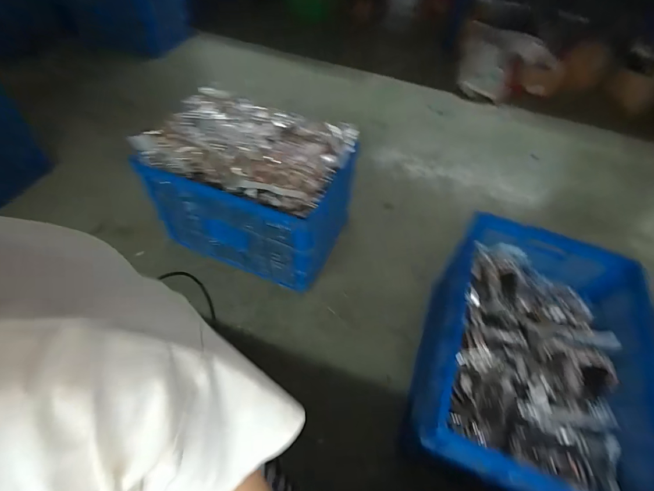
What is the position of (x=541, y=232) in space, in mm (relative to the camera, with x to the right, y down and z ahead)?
(777, -47, 1235)

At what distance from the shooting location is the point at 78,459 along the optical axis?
15.6cm

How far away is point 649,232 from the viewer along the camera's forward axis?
2094 millimetres

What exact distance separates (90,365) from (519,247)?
1370mm

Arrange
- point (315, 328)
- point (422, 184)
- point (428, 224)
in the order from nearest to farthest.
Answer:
1. point (315, 328)
2. point (428, 224)
3. point (422, 184)

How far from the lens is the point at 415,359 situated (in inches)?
50.70

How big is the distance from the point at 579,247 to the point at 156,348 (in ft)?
4.64

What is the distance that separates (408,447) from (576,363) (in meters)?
0.62

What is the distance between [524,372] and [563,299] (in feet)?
1.02

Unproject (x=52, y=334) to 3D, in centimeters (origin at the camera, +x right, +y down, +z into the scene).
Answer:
(-10.7, 3.5, 13.3)

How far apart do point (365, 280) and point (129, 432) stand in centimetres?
137.7

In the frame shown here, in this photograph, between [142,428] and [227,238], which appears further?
[227,238]

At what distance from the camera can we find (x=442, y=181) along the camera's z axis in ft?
7.64

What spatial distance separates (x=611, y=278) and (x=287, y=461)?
127.2 centimetres

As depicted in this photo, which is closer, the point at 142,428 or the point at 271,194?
the point at 142,428

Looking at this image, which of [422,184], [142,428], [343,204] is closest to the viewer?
[142,428]

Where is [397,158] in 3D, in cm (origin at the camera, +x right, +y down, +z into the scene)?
(49.8, -61.3, 240.0)

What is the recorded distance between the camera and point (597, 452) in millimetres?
961

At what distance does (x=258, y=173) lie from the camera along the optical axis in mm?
1211

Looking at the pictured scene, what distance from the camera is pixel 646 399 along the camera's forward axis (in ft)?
3.40

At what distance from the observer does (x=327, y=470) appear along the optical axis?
3.875ft

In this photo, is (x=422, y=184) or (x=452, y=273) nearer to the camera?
(x=452, y=273)

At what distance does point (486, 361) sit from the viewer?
44.05 inches
